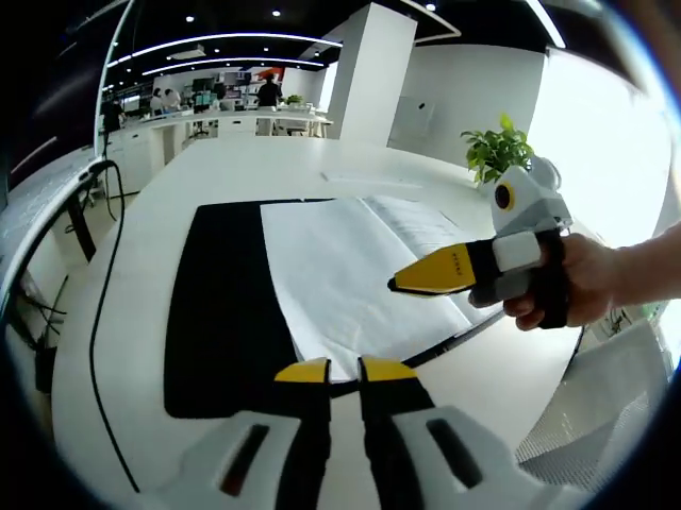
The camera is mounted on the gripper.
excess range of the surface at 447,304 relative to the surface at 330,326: 39 millimeters
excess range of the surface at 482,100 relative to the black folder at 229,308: 1714 millimeters
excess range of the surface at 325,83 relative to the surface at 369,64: 3129 millimeters
